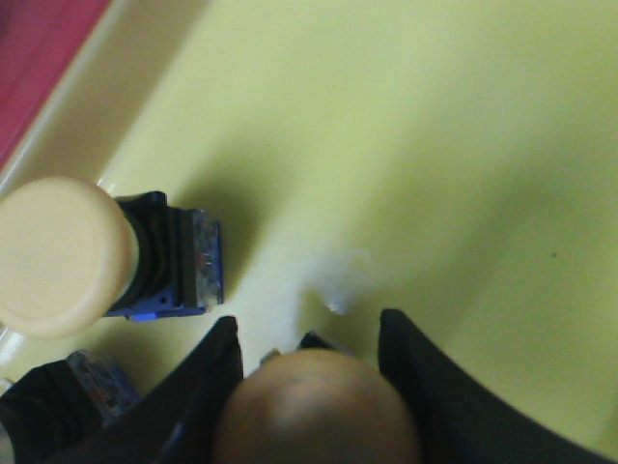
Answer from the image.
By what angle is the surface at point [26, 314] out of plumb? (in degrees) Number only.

89

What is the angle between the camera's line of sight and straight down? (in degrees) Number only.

12

